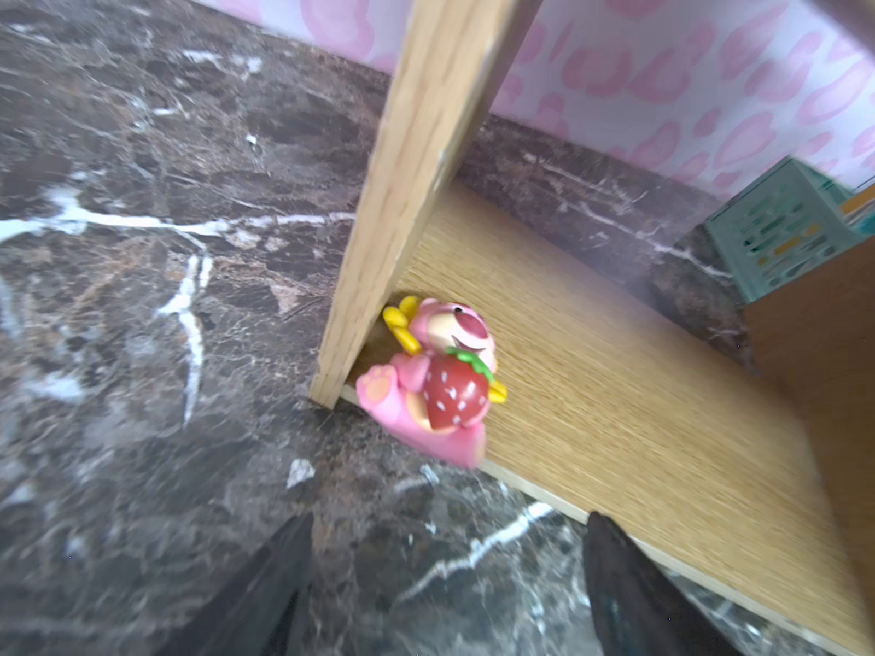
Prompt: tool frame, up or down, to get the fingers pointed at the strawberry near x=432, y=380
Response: Up.

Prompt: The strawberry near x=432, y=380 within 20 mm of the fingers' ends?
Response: Nope.

